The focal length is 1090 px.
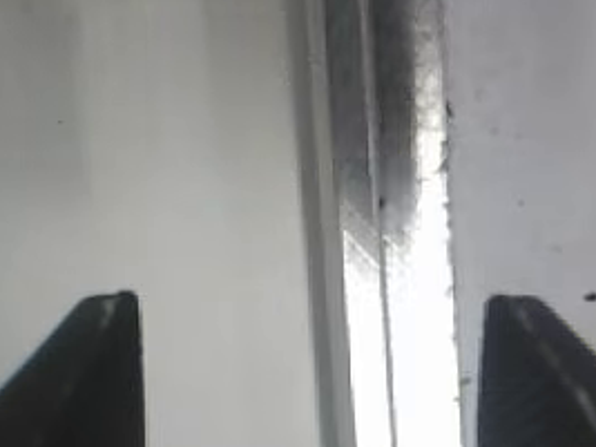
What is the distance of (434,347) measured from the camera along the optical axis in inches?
6.58

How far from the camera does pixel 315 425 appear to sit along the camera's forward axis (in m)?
0.173

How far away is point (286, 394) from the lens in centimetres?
17.0

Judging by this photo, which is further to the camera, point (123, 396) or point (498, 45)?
point (498, 45)

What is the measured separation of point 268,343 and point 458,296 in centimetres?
2.9

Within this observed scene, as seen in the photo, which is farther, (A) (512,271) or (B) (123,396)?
(A) (512,271)

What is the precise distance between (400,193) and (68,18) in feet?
0.173

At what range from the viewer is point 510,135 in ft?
0.513

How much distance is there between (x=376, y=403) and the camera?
0.169 meters

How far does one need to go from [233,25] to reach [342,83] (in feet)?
0.057

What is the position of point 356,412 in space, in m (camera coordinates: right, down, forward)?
(0.009, 0.028, 0.169)

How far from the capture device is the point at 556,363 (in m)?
0.101

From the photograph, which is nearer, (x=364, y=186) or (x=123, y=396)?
(x=123, y=396)

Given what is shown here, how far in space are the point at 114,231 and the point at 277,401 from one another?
37 millimetres

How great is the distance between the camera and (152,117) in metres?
0.152

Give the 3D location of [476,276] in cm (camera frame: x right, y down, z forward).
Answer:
(2.6, 0.7, 16.4)

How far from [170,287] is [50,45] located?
0.128 ft

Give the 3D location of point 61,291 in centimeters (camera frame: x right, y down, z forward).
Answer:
(-3.4, 1.0, 15.9)

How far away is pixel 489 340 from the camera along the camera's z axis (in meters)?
0.113

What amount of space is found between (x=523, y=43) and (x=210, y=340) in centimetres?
6.2

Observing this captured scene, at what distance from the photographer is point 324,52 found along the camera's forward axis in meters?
0.151
